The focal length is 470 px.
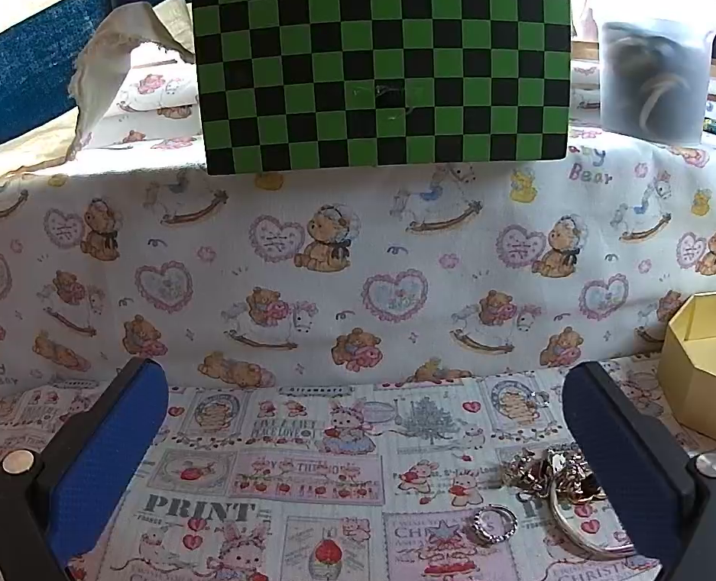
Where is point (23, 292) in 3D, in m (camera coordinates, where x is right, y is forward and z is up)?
(-0.221, 0.254, -0.009)

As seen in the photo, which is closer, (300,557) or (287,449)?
(300,557)

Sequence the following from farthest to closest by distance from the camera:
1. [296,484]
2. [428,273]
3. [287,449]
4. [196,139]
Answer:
[196,139]
[428,273]
[287,449]
[296,484]

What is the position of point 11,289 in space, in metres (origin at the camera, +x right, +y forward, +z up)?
(-0.231, 0.252, -0.008)

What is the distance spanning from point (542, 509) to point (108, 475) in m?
0.19

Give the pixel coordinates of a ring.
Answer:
[496,524]

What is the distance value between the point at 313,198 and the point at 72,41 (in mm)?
172

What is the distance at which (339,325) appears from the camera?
269 millimetres

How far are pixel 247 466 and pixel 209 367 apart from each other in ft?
0.26

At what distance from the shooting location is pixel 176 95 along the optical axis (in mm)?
306

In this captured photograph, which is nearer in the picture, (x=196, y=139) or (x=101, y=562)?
(x=101, y=562)

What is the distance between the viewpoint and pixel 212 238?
0.794ft

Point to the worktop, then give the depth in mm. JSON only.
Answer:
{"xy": [288, 557], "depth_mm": 174}

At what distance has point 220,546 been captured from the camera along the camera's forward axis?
0.578ft

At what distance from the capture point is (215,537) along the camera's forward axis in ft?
0.59

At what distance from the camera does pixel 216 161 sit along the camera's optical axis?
20.3 centimetres

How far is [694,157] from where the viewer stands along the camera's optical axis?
8.81 inches

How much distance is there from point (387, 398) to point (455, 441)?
0.05 meters

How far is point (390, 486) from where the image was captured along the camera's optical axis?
0.21 m
